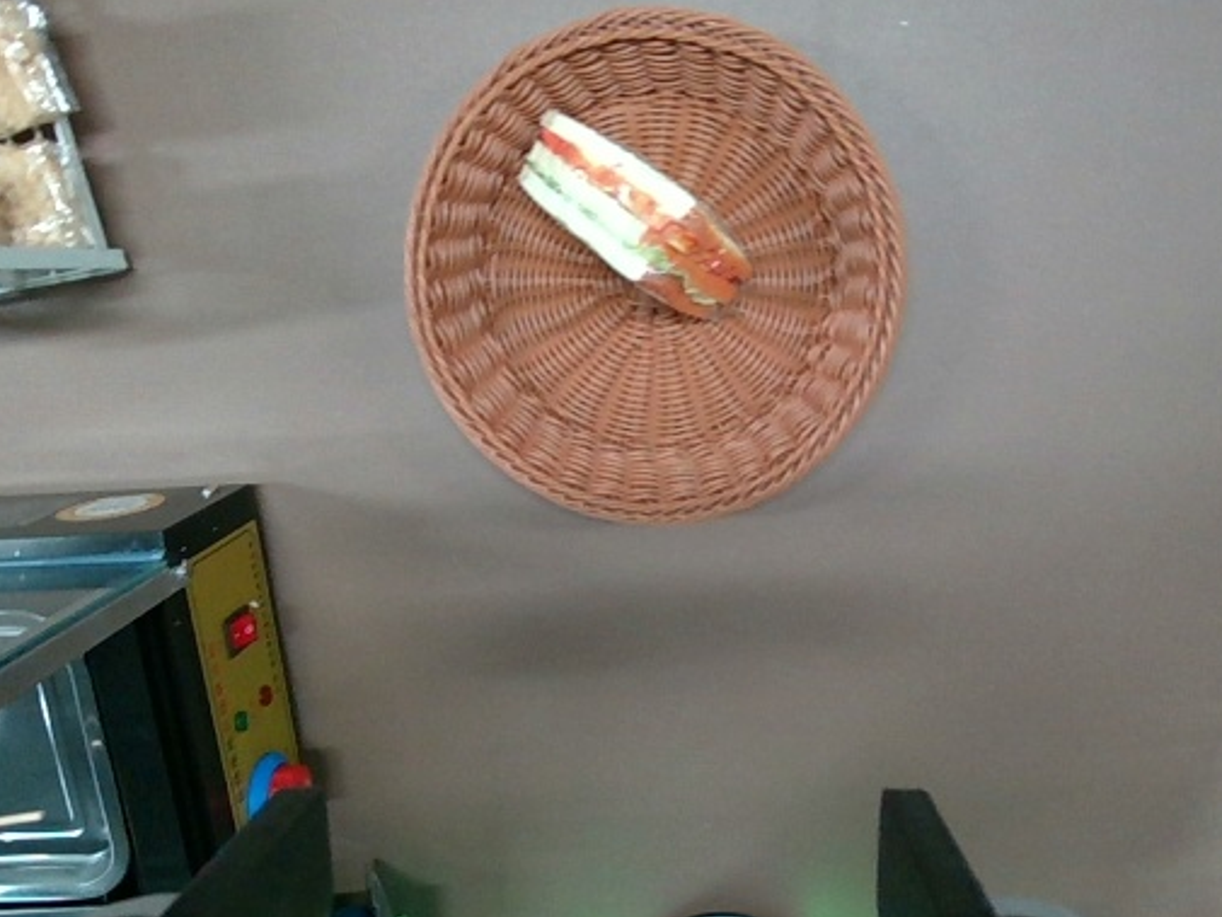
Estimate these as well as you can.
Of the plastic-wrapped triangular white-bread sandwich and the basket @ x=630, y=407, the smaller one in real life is the plastic-wrapped triangular white-bread sandwich.
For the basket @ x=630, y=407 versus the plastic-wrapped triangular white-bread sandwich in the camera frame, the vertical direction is down.
